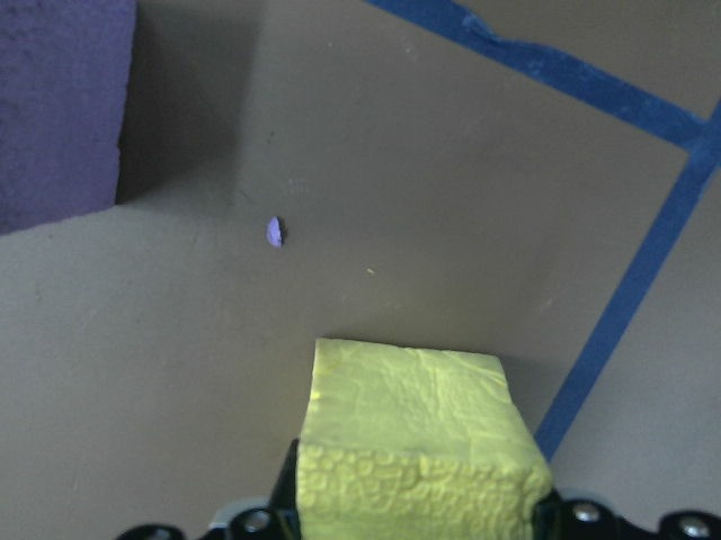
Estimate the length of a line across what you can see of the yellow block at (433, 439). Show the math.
True size ~ 5.7 cm
Edge pixels: (301, 439), (532, 439)
Size in pixels = 532 - 301 = 231 px
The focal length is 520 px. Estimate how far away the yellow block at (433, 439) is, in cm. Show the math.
Distance from the camera = focal length * true size / size in pixels = 520 * 5.7 / 231 = 12.8 cm
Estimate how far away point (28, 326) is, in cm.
16.7
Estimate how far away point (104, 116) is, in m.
0.137
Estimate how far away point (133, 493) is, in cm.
18.4
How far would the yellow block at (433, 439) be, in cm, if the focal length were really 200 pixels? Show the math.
Distance from the camera = focal length * true size / size in pixels = 200 * 5.7 / 231 = 4.9 cm
